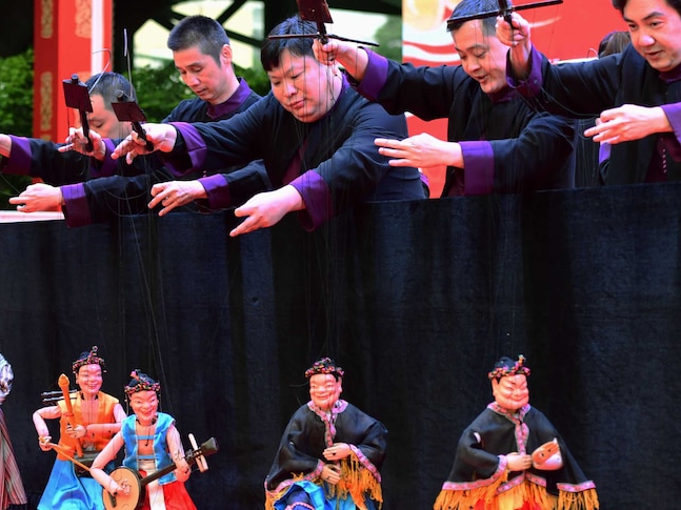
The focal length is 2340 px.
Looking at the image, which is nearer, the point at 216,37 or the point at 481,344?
the point at 481,344

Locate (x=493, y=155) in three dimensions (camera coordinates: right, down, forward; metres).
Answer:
(0.41, -0.27, 6.31)

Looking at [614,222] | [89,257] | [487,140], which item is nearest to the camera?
[614,222]

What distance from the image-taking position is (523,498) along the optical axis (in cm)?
584

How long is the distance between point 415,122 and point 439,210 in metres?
5.49

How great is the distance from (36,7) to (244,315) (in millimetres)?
8896

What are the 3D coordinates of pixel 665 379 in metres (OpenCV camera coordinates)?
(0.78, 0.30, 5.63)

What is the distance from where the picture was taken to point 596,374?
19.2 feet

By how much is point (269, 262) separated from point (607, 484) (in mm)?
1710

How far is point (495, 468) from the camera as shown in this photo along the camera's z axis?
19.2 feet

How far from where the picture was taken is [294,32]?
277 inches

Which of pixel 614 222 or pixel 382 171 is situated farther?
pixel 382 171

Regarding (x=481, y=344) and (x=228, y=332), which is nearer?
(x=481, y=344)

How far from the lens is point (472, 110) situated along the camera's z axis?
278 inches

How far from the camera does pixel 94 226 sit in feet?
27.0

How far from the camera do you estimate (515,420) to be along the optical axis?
593 centimetres

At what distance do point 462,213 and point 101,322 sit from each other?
228cm

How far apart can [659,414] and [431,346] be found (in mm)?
976

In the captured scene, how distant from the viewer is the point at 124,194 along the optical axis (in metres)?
8.19

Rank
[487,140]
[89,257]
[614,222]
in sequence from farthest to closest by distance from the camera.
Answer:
[89,257] > [487,140] > [614,222]

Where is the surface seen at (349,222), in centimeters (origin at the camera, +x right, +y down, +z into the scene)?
(3, -9, 680)

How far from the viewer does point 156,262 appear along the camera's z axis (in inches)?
308

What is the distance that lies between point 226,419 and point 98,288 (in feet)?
3.08
